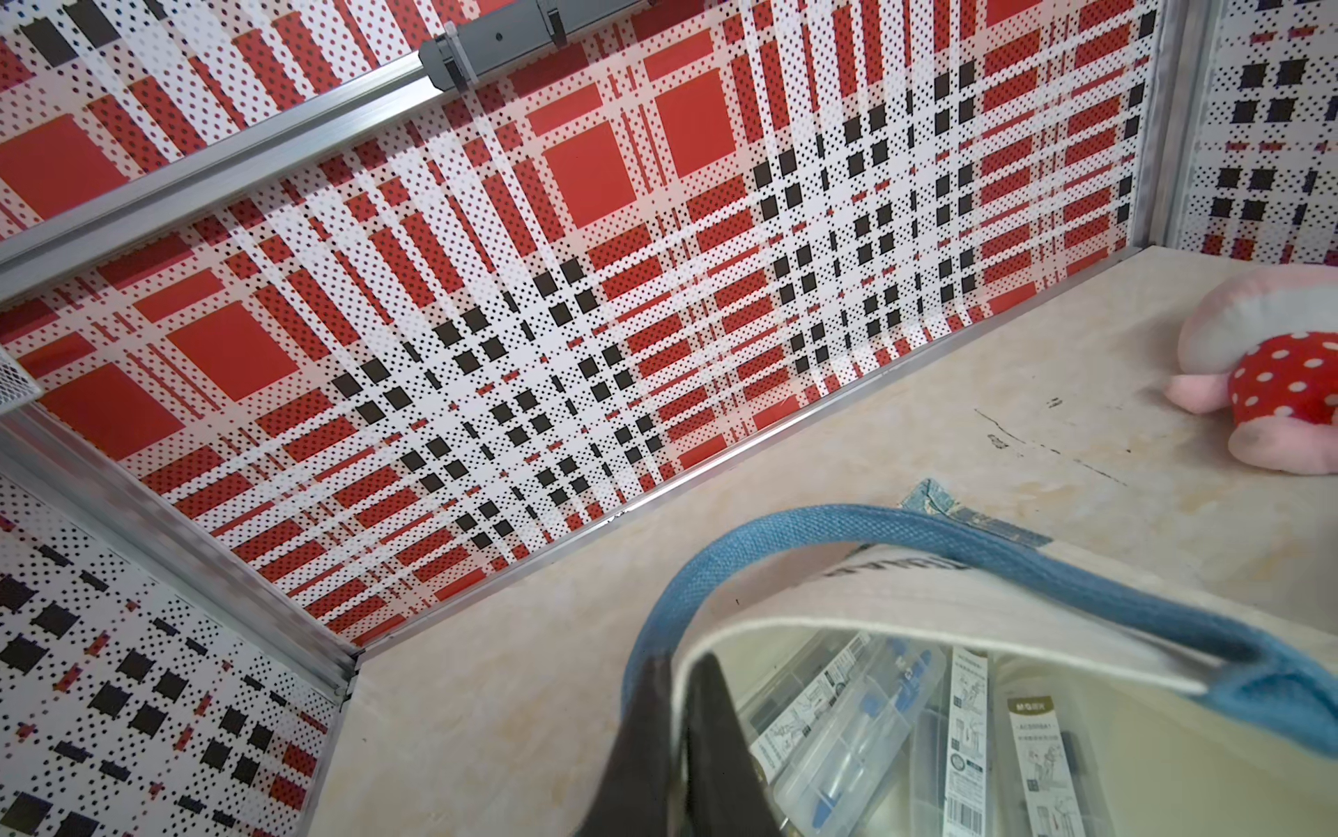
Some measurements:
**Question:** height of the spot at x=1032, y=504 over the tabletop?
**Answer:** approximately 0 mm

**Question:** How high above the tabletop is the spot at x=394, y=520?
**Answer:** approximately 122 mm

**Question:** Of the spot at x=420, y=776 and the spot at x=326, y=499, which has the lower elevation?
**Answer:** the spot at x=420, y=776

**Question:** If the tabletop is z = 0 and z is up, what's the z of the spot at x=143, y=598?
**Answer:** approximately 211 mm

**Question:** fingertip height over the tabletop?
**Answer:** approximately 288 mm

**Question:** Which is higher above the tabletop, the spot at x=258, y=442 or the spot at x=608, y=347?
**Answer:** the spot at x=258, y=442

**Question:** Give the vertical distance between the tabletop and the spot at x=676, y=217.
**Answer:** approximately 282 mm

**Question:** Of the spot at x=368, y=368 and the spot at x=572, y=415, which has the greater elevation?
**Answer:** the spot at x=368, y=368

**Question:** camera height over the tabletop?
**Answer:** approximately 374 mm

